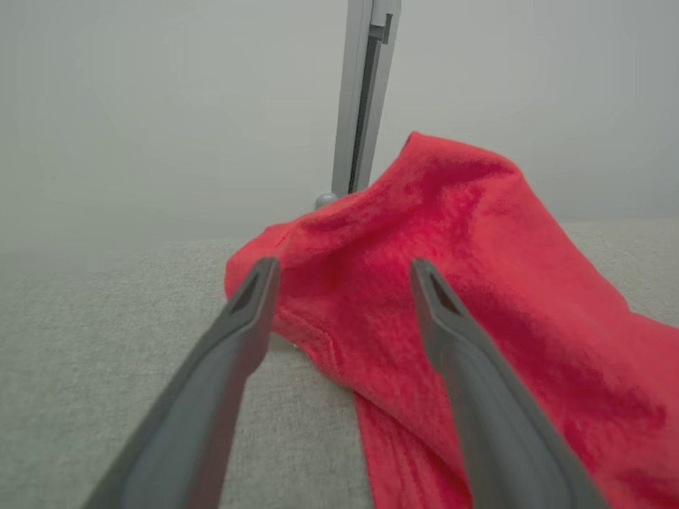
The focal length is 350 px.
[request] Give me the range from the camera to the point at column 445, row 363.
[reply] approx. 0.079 m
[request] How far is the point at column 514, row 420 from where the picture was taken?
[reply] approx. 0.059 m
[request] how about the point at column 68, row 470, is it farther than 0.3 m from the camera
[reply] no
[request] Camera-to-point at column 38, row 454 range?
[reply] approx. 0.141 m
